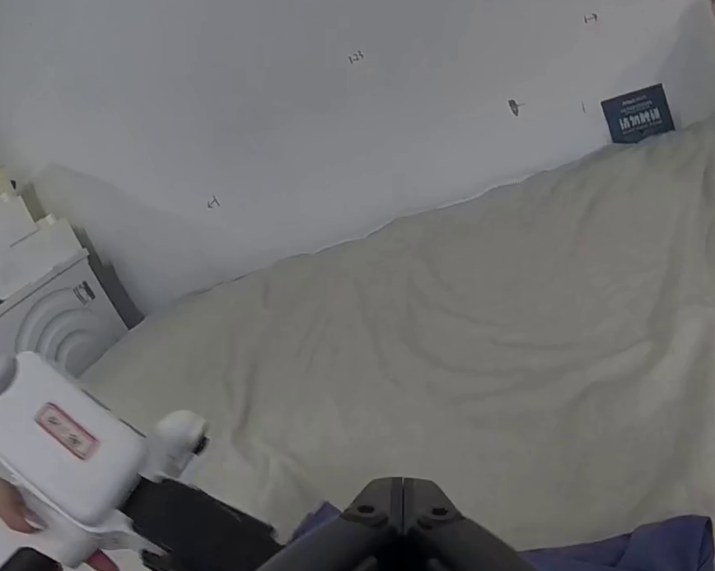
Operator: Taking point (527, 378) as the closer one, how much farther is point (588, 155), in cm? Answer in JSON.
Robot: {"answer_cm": 57.4}
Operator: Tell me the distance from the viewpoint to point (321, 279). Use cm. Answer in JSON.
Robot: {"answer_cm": 105.9}
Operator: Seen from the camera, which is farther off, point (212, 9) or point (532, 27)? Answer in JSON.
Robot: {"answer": "point (212, 9)"}
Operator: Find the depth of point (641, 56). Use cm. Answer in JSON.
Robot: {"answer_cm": 94.4}
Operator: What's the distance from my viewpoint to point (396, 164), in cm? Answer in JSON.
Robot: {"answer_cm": 126.7}
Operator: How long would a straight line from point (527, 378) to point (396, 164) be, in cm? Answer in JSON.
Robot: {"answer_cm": 92.9}
